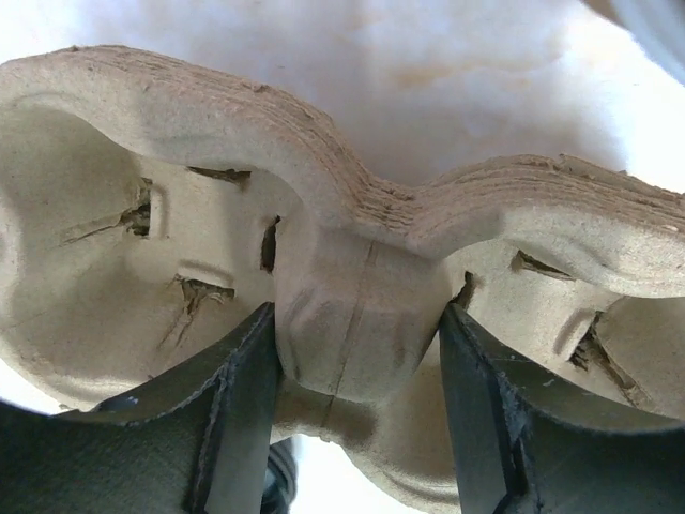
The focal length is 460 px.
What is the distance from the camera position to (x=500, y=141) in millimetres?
156

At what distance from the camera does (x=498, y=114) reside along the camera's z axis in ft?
0.500

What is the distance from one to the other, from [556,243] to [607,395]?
0.065 metres

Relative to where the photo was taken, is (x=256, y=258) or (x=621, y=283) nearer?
(x=621, y=283)

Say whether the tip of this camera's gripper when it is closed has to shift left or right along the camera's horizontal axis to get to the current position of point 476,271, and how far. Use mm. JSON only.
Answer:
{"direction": "right", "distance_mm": 34}

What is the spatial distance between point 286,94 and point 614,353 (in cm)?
12.3

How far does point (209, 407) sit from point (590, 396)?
0.065 metres

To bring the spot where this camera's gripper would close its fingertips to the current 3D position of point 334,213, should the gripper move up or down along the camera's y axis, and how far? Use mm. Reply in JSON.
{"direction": "up", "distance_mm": 29}

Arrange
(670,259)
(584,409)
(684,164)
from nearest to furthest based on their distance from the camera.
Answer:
(584,409)
(670,259)
(684,164)

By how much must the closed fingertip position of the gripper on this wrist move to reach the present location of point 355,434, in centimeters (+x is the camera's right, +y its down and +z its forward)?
(-0.2, 3.3, -1.3)

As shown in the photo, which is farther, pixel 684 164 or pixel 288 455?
pixel 288 455

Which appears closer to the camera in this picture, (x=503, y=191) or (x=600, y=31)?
(x=503, y=191)

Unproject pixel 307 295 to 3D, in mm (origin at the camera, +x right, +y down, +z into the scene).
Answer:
(-8, 9, 112)

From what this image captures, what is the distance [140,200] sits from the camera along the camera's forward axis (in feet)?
0.514

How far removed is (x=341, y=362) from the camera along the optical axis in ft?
0.388

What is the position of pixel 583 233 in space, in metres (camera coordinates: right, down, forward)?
(0.053, -0.005, 0.099)

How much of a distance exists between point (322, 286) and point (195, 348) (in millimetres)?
72

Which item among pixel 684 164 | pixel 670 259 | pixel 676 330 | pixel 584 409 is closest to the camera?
pixel 584 409

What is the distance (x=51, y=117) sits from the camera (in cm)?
11.9

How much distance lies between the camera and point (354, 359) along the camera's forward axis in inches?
4.61

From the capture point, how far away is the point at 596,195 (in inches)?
4.02

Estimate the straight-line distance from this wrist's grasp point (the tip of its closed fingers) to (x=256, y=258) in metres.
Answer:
0.039

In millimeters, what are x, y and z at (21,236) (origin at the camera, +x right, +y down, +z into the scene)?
(-89, -6, 131)

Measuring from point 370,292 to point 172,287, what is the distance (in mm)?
87

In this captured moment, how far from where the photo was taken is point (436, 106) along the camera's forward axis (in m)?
0.155

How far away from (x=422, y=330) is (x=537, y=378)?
0.035 m

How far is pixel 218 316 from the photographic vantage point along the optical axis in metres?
0.165
